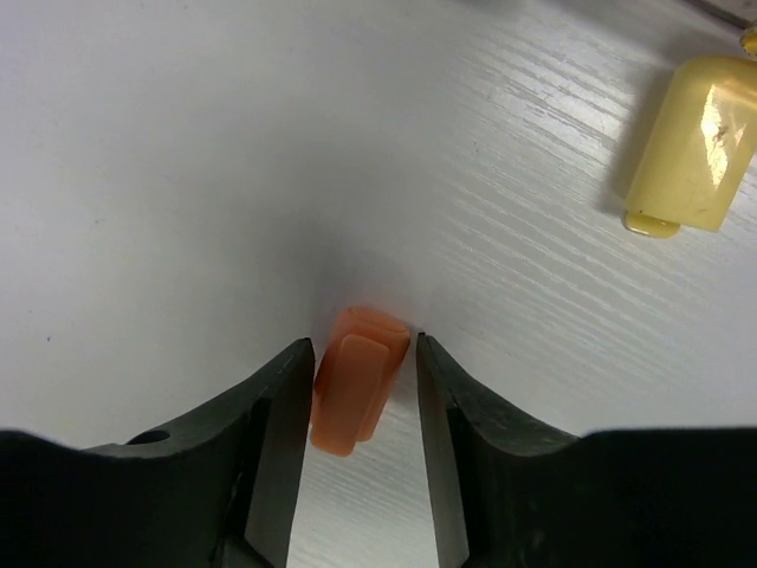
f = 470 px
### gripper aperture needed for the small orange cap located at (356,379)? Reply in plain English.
2.2 centimeters wide.

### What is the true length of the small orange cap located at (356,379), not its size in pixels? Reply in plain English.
Around 4.7 centimeters long.

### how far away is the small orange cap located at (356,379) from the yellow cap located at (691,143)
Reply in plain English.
Close to 10.8 centimeters.

